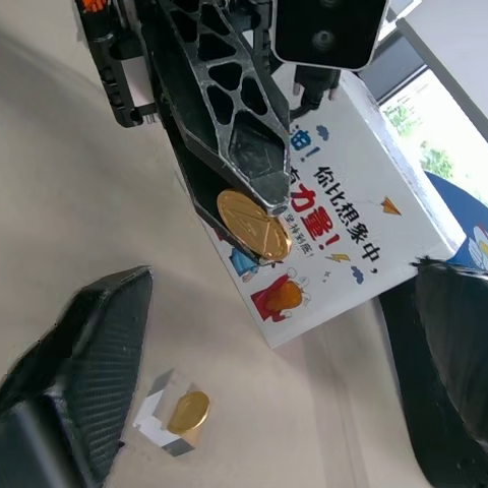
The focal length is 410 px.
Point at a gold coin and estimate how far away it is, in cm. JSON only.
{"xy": [261, 231], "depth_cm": 10.5}
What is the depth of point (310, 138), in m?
0.266
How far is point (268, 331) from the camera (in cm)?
29.4
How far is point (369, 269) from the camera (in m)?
0.255
